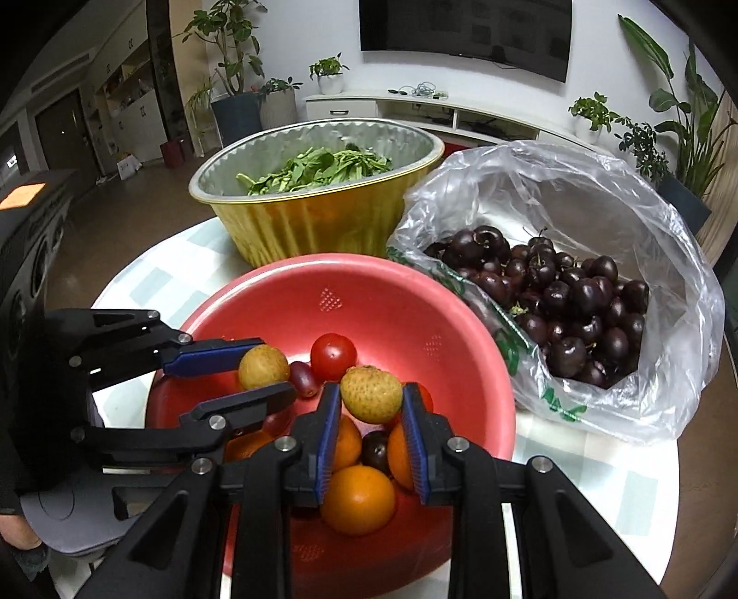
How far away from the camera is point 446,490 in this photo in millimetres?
65

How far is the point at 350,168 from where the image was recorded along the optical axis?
0.864 feet

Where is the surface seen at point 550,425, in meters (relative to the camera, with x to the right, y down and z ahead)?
(0.127, 0.074, 0.160)

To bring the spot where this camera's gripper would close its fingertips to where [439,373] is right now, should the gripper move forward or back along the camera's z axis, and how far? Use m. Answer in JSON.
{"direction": "forward", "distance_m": 0.032}

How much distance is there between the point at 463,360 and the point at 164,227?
178.3 cm

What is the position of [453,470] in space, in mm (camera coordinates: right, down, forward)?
(24, 43, 71)

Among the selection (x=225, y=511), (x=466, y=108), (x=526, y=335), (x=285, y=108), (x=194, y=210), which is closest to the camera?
(x=225, y=511)

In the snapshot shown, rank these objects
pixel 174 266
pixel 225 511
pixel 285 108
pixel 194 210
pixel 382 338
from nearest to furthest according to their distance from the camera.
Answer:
pixel 225 511, pixel 382 338, pixel 174 266, pixel 194 210, pixel 285 108

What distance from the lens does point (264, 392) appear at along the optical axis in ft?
0.401

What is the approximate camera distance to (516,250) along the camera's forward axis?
244 millimetres

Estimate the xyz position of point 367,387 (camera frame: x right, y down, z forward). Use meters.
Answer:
(-0.001, 0.026, 0.109)

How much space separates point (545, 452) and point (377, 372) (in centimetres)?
13.9

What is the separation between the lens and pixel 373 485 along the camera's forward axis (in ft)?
0.373

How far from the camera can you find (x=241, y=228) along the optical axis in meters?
0.199

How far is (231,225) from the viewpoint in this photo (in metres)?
0.208

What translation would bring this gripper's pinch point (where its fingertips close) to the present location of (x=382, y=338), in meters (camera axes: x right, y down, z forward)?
(0.007, -0.024, 0.060)

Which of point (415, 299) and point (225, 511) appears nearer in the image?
point (225, 511)

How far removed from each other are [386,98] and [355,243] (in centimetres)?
164.6

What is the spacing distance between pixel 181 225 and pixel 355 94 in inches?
51.82

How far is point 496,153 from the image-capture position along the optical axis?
6.64 inches

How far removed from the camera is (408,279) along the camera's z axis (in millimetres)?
168

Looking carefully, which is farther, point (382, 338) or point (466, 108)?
point (466, 108)

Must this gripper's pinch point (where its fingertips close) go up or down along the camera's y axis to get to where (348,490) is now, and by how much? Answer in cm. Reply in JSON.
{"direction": "down", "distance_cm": 4.1}

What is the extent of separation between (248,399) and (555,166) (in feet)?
0.801

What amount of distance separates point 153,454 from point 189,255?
0.942ft

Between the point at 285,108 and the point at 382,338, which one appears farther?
the point at 285,108

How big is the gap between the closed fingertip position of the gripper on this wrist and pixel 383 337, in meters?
0.065
